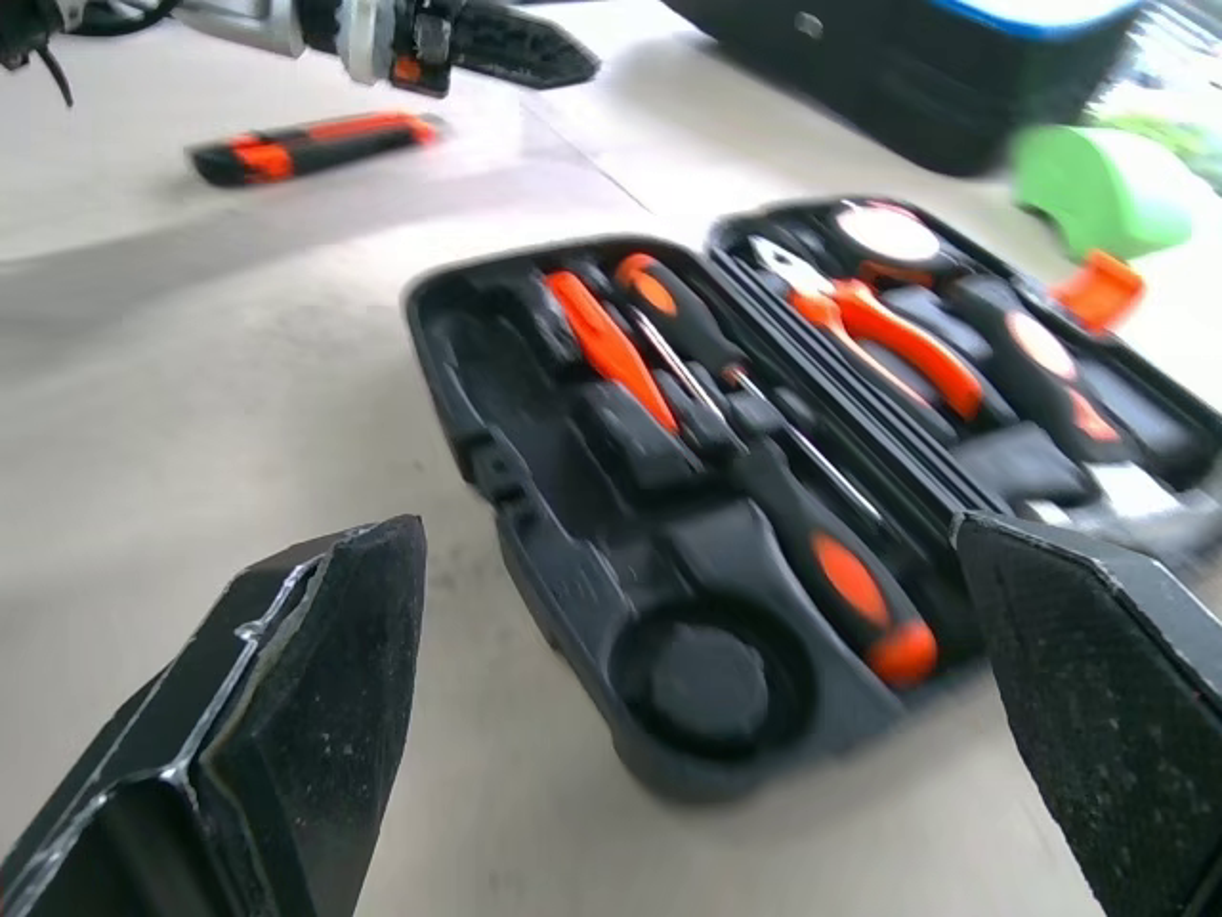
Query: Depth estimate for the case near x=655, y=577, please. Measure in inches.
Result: Its depth is about 9.1 inches.
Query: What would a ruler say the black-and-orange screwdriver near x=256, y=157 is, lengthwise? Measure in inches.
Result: 5.6 inches, roughly.
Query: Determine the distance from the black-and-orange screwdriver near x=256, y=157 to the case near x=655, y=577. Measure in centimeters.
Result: I'd say 32.4 centimeters.
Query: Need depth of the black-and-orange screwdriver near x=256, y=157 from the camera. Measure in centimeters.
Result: 39.2 centimeters.
